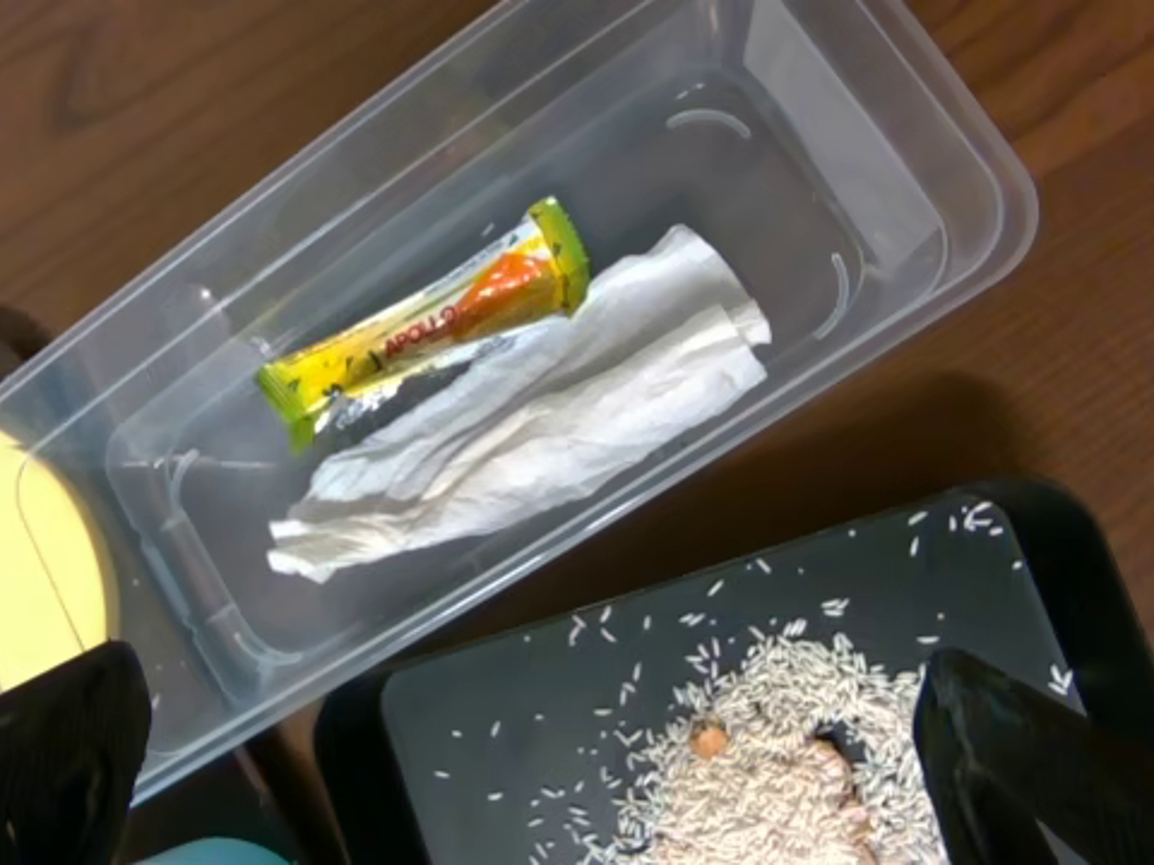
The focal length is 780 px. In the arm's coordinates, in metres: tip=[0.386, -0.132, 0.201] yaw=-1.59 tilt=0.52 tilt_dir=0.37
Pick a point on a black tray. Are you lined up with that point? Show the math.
Black tray: pixel (1006, 587)
Where the gripper would land: (642, 543)
Offset right in the image ≈ 0.126 m
Offset up in the image ≈ -0.013 m
Image right, in the arm's axes = (cos(yaw), sin(yaw)) = (cos(-1.59), sin(-1.59)) = (-0.019, -1.000)
Image up, in the arm's axes = (-sin(yaw), cos(yaw)) = (1.000, -0.019)
Move = offset right · image right + offset up · image up = 0.126 · (-0.019, -1.000) + (-0.013) · (1.000, -0.019) = (-0.015, -0.126) m
Target = tip + move = (0.386, -0.132) + (-0.015, -0.126) = (0.371, -0.258) m
Distance to move = √((-0.015)² + (-0.126)²) = 0.127 m
Lined up (within 0.02 m)? 0.127 ≥ 0.02, so no
